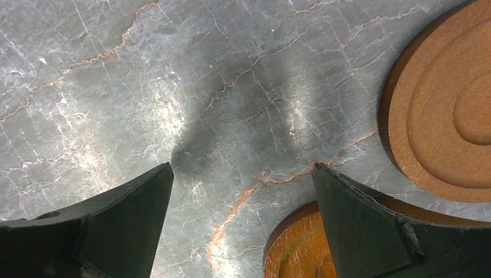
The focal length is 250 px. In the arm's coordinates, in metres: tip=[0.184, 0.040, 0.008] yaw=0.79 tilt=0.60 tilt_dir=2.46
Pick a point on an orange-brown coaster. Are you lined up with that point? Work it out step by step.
Orange-brown coaster: at (435, 102)
Going straight down, the gripper lands at: (242, 164)
Offset right in the image ~ 0.101 m
Offset up in the image ~ 0.040 m
Image right, in the arm's axes = (cos(yaw), sin(yaw)) = (cos(0.79), sin(0.79)) = (0.704, 0.710)
Image up, in the arm's axes = (-sin(yaw), cos(yaw)) = (-0.710, 0.704)
Move = offset right * image right + offset up * image up = 0.101 * (0.704, 0.710) + 0.040 * (-0.710, 0.704) = (0.043, 0.100) m
Goal = tip + move = (0.184, 0.040) + (0.043, 0.100) = (0.227, 0.140) m
Distance to move = sqrt(0.043**2 + 0.100**2) = 0.109 m
Lined up (within 0.02 m)? 0.109 >= 0.02, so no
